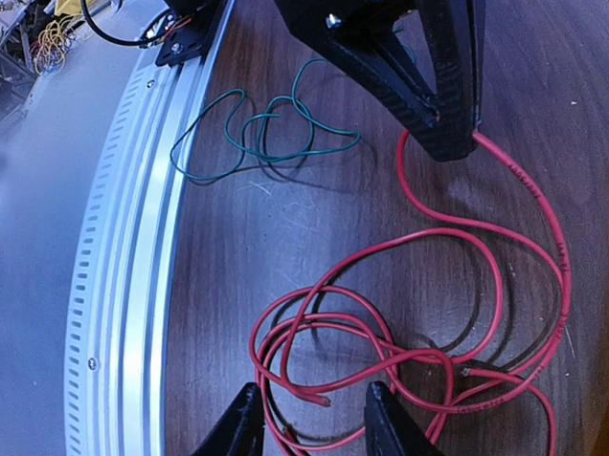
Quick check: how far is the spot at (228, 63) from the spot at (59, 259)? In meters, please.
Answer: Around 0.258 meters, point to point.
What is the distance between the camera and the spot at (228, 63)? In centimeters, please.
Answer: It's 26.9 centimeters away.
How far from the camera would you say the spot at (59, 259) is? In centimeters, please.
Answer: 26.7 centimeters from the camera.
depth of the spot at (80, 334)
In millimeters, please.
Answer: It's roughly 229 millimeters from the lens.
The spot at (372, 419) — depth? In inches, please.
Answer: Approximately 2.7 inches.
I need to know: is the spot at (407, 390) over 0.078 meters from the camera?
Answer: Yes.
